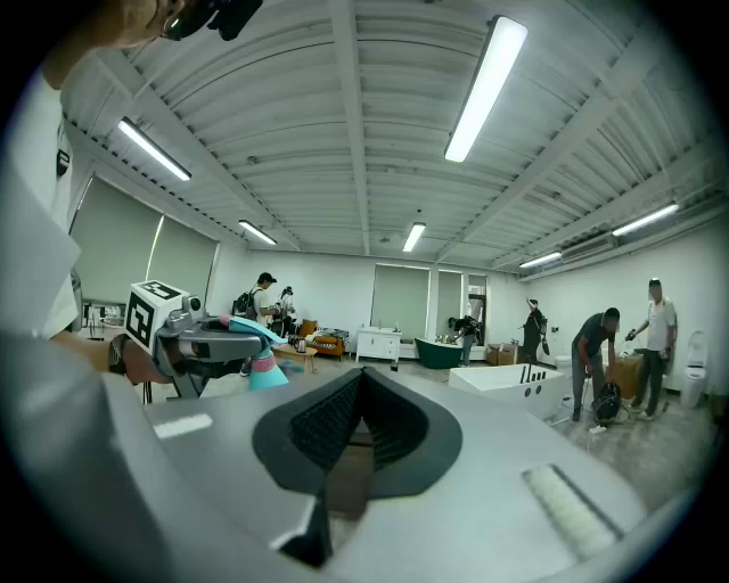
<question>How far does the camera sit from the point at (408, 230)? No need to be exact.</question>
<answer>3.4 m, roughly.</answer>
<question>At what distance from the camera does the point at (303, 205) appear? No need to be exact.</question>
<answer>2.8 m from the camera.</answer>
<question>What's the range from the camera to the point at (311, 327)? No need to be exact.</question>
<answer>4.3 m, roughly.</answer>
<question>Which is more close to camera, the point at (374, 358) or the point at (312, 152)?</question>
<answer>Should be the point at (312, 152).</answer>
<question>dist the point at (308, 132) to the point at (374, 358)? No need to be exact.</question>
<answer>It comes to 4.4 m.</answer>
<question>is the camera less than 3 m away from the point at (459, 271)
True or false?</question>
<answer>False.</answer>
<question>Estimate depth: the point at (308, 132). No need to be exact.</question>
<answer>1.4 m.</answer>
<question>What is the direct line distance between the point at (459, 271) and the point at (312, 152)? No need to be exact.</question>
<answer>About 4.7 m.</answer>
